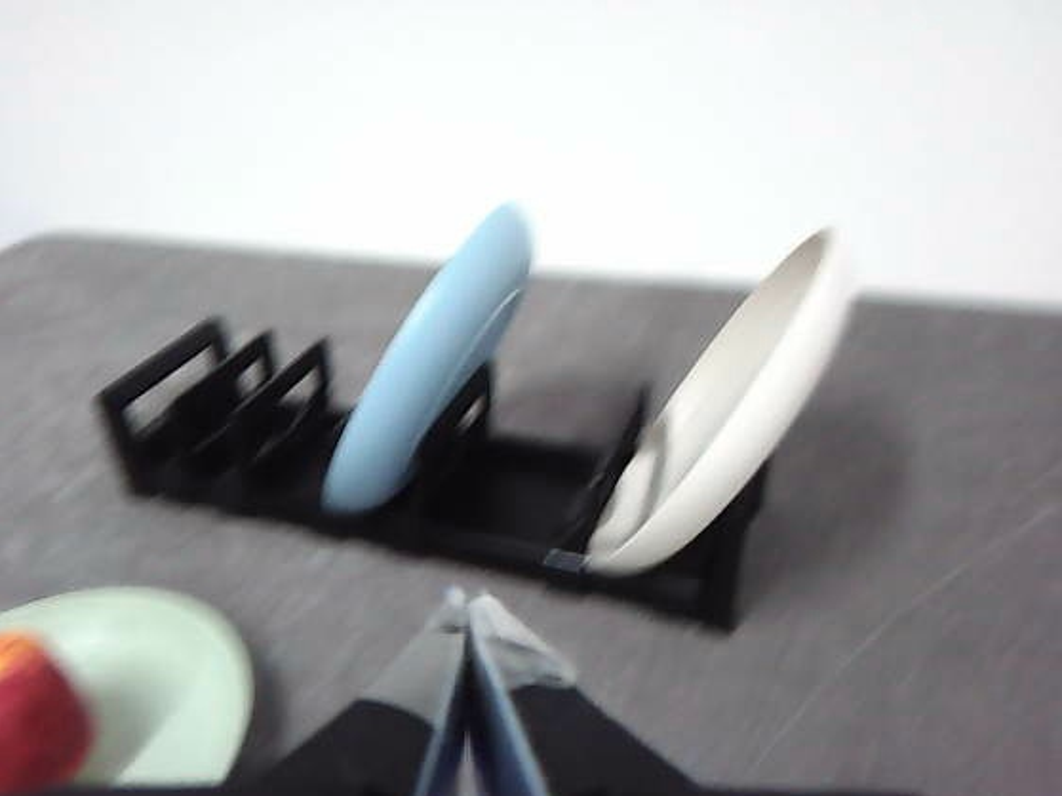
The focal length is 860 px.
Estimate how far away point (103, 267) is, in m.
0.964
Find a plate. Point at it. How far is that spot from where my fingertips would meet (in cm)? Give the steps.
Where the fingertips would meet: at (469, 619), depth ≈ 13.4 cm
Plate: at (457, 322), depth ≈ 40.9 cm
Forward = object depth − fingertip depth = 40.9 − 13.4 = 27.5 cm
Right of the fingertips ≈ -0.6 cm
Down from the fingertips ≈ -8.9 cm
Straight-line distance = √(forward² + right² + down²) = √(27.5² + (-0.6)² + (-8.9)²) = 28.9 cm
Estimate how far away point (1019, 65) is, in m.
0.625
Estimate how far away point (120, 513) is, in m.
0.574
